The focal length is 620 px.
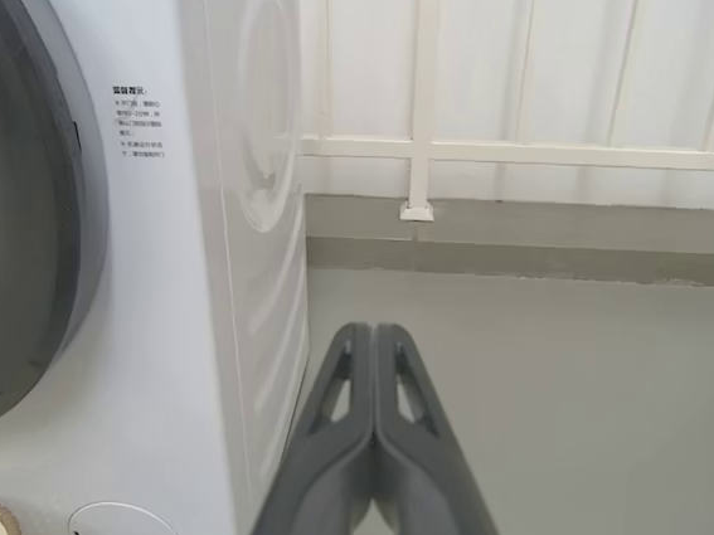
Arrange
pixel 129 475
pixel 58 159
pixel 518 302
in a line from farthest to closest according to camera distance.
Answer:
pixel 518 302 → pixel 129 475 → pixel 58 159

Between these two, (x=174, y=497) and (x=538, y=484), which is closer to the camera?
(x=174, y=497)

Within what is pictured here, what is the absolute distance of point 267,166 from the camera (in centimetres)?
57.6

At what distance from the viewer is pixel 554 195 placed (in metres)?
1.394

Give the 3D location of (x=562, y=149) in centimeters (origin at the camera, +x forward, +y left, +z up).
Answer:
(121.9, -40.5, 23.5)

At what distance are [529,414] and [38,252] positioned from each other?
0.673 metres

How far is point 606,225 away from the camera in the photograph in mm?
1306

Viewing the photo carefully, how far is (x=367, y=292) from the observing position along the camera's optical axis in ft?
3.834

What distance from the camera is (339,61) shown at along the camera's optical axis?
47.58 inches

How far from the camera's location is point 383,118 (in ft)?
4.116

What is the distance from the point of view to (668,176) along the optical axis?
1362mm

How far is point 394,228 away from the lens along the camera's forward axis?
4.153ft

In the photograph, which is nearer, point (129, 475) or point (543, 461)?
point (129, 475)

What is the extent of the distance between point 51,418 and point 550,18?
1.077 metres

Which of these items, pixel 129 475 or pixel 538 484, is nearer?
pixel 129 475

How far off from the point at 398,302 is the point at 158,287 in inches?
29.05

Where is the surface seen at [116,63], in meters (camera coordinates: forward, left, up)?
(0.370, 0.146, 0.124)

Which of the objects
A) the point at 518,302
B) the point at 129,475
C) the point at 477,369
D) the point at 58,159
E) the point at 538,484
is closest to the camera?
the point at 58,159

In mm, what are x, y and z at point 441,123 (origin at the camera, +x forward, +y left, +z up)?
(1257, -172, 294)

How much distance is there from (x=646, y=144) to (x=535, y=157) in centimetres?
23.7

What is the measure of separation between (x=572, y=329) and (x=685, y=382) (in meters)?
0.193

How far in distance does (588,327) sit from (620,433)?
278mm

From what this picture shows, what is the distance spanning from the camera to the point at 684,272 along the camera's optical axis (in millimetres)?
1228
